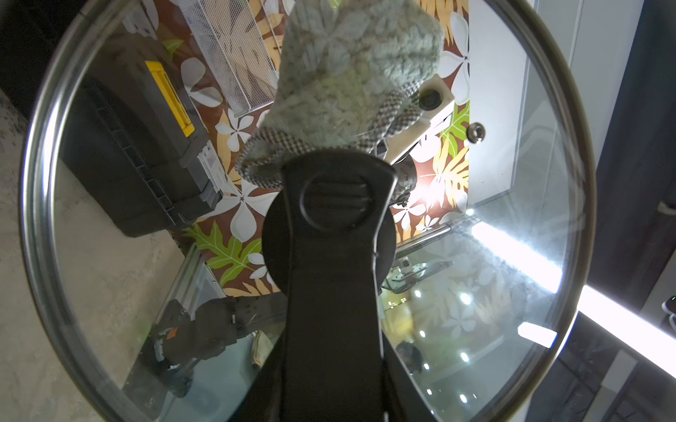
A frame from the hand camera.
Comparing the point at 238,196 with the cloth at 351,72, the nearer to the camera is the cloth at 351,72.
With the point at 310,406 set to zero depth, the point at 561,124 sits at 5 cm.
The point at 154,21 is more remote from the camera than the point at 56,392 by 22 cm.
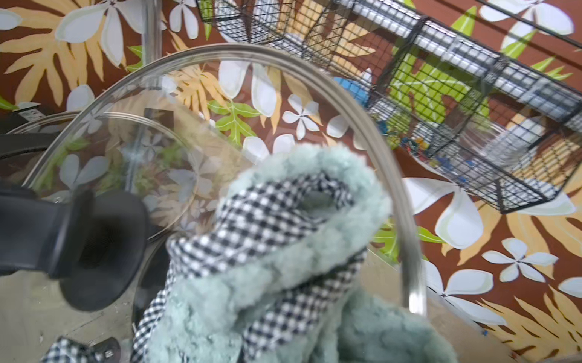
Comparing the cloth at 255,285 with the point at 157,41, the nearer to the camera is the cloth at 255,285.
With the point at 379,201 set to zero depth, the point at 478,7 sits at 34 cm.
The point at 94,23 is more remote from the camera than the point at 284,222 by 50 cm.
